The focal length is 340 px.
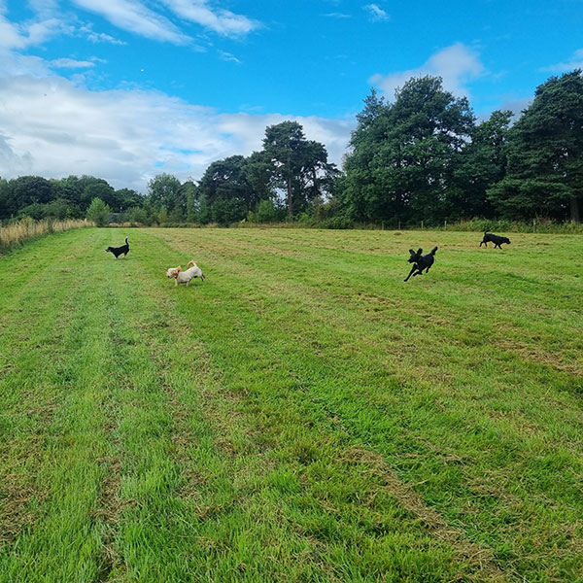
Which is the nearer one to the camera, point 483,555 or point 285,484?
point 483,555

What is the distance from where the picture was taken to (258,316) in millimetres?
6090

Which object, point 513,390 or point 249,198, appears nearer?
point 513,390

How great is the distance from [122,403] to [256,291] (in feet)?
16.7

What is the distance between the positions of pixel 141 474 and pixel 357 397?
6.45 feet

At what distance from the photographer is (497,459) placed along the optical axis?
8.12ft

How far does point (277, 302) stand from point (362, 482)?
4.98m

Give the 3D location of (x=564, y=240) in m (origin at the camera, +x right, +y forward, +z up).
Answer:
(14.20, 17.61, 2.66)

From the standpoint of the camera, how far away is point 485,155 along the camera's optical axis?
1432 inches

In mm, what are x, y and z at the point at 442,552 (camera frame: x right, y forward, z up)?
(792, 1771, -1367)

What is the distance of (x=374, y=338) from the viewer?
5008 mm

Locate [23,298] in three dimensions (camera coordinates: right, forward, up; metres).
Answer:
(-5.65, 7.14, -0.15)

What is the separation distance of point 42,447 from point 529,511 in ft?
11.0

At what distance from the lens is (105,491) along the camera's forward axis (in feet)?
7.12

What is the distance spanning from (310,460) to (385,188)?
40570 mm

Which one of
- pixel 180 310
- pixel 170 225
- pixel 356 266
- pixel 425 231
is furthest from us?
pixel 170 225

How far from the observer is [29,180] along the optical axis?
79.2m

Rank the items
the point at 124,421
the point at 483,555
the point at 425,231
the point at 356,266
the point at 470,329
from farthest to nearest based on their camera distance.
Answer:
the point at 425,231
the point at 356,266
the point at 470,329
the point at 124,421
the point at 483,555

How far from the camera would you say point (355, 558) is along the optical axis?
1745mm

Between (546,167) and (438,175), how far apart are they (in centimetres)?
995

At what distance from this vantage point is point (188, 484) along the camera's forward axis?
2.22m

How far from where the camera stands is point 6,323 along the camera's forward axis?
18.3 feet

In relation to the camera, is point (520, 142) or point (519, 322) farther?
point (520, 142)
